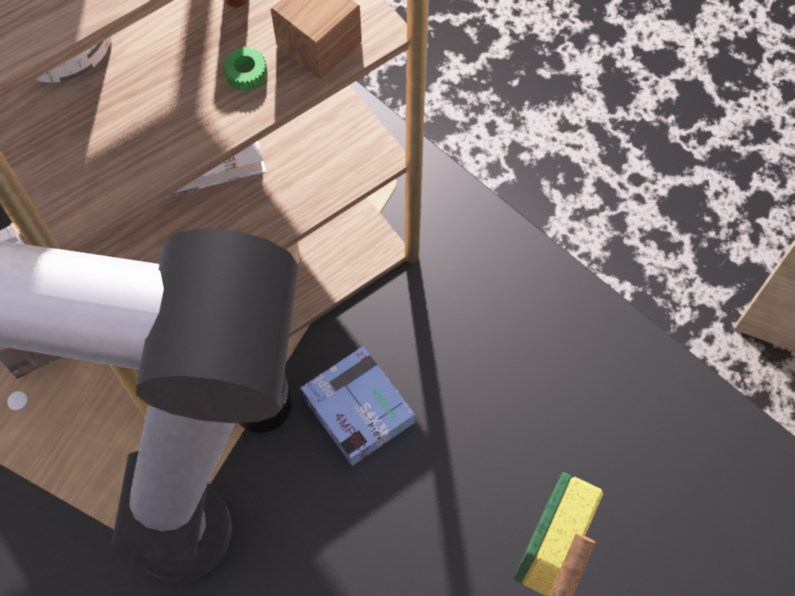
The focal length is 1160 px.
**Who's farther from the camera here, the sponge seen at [557, 531] or the gear seen at [243, 60]?**
gear

**Who's farther from the camera here, the cube seen at [317, 31] or the coin seen at [17, 400]?**
coin

**Who's farther from the camera here, the surface at [325, 266] or the surface at [110, 254]?**
surface at [325, 266]

**Who's farther from the camera here, the surface at [168, 538] or the surface at [400, 494]?**
surface at [400, 494]

**Who's farther from the camera here, the surface at [470, 76] or the surface at [330, 279]?**
surface at [470, 76]

**Could you tell me how far apart the gear seen at [243, 60] and the coin seen at [17, 400] really are, in mm? Digits only.**
494

**If you stretched a string from the cube seen at [317, 31] straight to the sponge seen at [557, 531], how long would it be, in mm? Digits only.**
385

**How far from the camera would you say the surface at [224, 590] is, in mm? Digits only.**
1098

